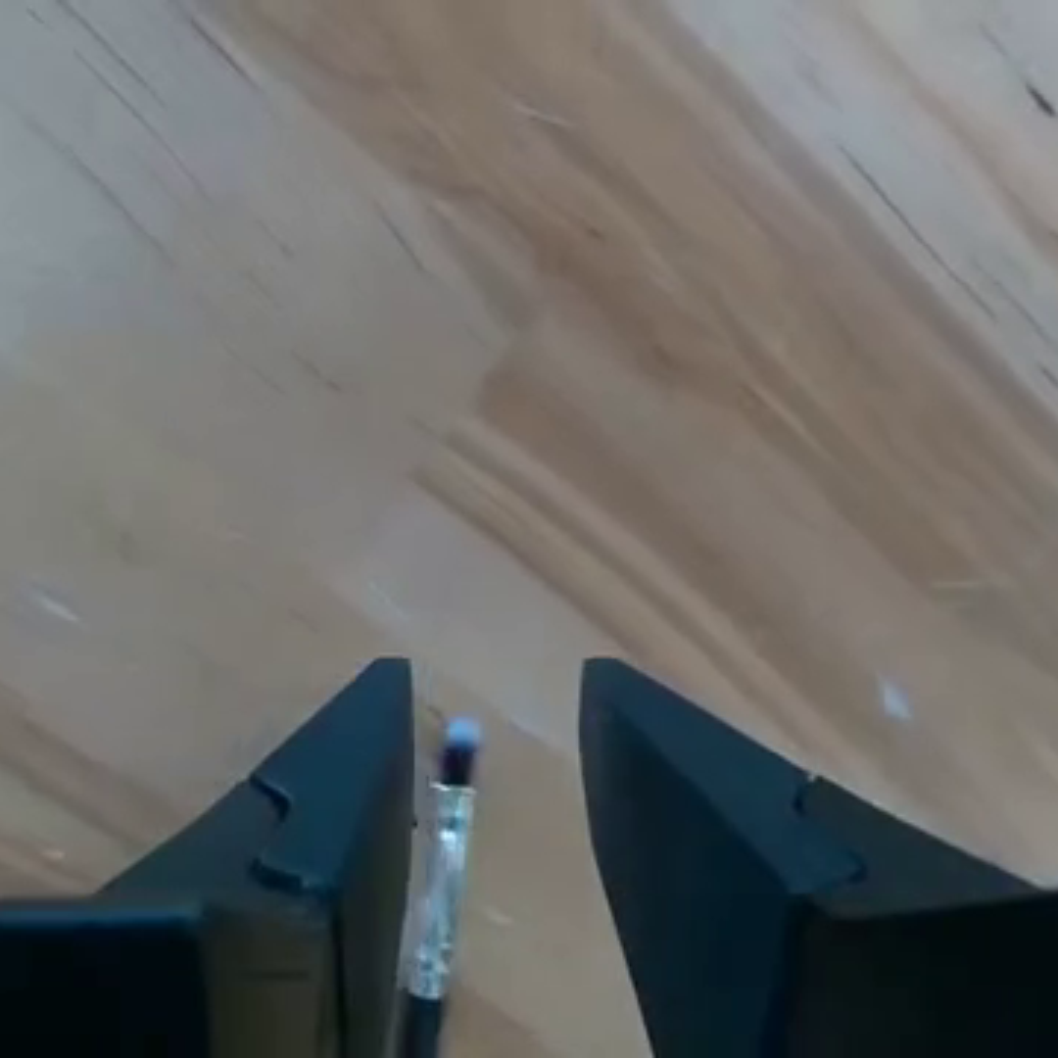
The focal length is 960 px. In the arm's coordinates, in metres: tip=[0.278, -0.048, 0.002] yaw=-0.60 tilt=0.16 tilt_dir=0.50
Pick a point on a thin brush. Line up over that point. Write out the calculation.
Thin brush: pixel (448, 839)
Spot straight below the gripper: (492, 648)
Gap right in the picture ~ -0.006 m
Gap up in the picture ~ -0.027 m
Picture right, in the arm's axes = (cos(yaw), sin(yaw)) = (cos(-0.60), sin(-0.60)) = (0.825, -0.565)
Picture up, in the arm's axes = (-sin(yaw), cos(yaw)) = (0.565, 0.825)
Move = gap right * picture right + gap up * picture up = -0.006 * (0.825, -0.565) + (-0.027) * (0.565, 0.825) = (-0.020, -0.019) m
Target = tip + move = (0.278, -0.048) + (-0.020, -0.019) = (0.258, -0.067) m
Distance to move = sqrt((-0.020)**2 + (-0.019)**2) = 0.028 m
Lined up before moving (within 0.02 m)? 0.028 >= 0.02, so no
